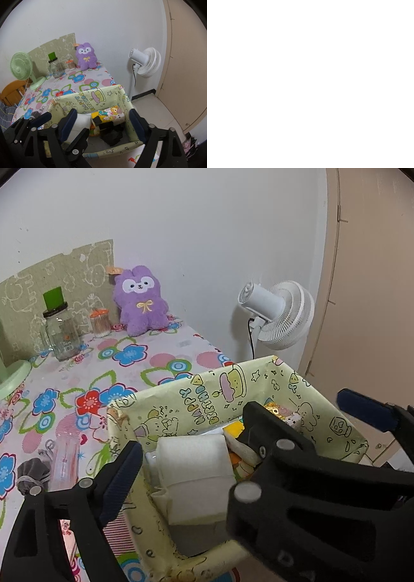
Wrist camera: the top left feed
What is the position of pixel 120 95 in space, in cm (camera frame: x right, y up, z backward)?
(4.4, -1.7, -19.4)

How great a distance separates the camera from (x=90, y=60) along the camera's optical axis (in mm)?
505

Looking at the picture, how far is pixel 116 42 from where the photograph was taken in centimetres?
60.4

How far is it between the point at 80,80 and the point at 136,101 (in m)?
1.018

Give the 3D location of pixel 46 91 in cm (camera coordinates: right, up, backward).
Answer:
(-34.7, -1.6, -39.8)

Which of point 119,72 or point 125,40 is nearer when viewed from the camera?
point 125,40

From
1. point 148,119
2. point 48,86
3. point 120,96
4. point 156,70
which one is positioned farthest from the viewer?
point 148,119

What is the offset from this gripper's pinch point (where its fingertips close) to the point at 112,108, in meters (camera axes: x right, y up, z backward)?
(0.023, -0.015, -0.068)

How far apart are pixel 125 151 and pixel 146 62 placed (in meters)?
0.638

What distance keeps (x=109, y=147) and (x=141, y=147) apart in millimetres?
82

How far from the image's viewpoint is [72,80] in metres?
0.444

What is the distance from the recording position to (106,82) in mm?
386

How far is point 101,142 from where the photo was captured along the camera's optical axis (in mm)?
169

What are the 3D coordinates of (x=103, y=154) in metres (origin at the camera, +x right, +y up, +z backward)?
(0.001, -0.093, -0.084)

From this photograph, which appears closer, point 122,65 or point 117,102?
point 117,102

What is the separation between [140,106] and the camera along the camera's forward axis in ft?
3.558

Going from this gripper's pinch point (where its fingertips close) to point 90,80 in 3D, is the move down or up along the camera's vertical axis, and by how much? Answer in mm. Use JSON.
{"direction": "up", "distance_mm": 82}

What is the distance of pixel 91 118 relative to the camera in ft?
0.627

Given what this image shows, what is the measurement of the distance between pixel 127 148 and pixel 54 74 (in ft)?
1.874

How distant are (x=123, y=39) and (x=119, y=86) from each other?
0.602 metres

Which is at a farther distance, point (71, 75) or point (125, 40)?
point (125, 40)

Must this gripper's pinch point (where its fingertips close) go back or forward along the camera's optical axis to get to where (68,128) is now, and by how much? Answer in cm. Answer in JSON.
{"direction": "back", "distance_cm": 5.5}

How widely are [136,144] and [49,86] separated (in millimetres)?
534

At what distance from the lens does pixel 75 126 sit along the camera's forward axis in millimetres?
167

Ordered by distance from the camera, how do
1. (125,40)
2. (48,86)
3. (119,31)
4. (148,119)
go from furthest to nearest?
1. (148,119)
2. (125,40)
3. (119,31)
4. (48,86)

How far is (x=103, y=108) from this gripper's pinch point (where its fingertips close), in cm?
10.8

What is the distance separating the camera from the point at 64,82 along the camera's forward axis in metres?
0.443
